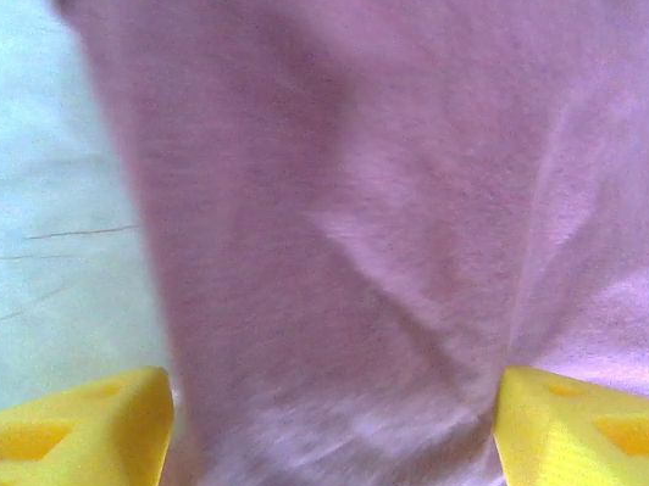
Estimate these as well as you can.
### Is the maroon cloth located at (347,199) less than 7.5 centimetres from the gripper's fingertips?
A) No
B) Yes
B)

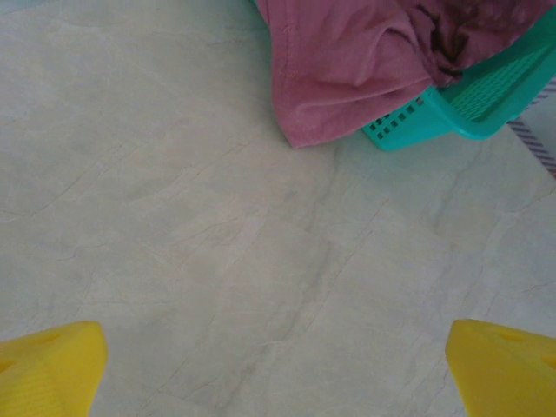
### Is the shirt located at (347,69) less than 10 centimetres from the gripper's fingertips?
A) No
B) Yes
A)

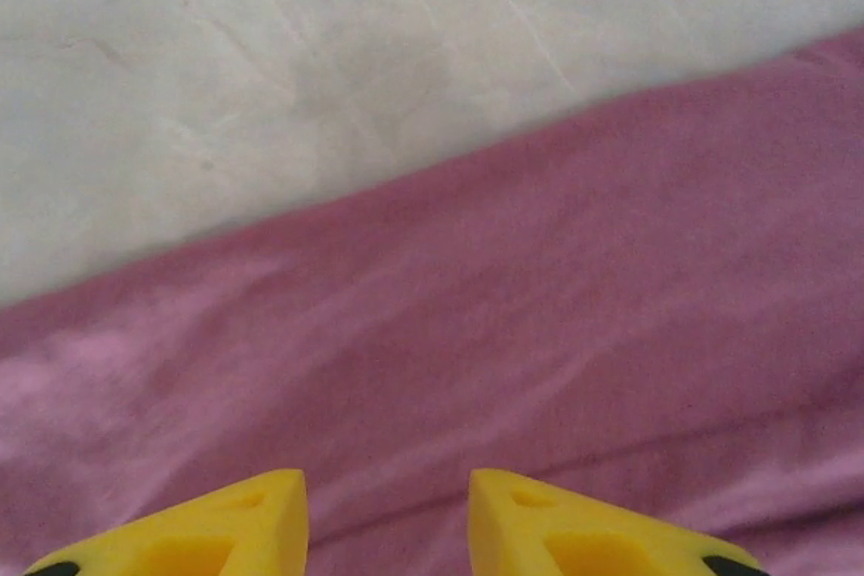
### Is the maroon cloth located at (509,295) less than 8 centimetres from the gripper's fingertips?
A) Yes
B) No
A)

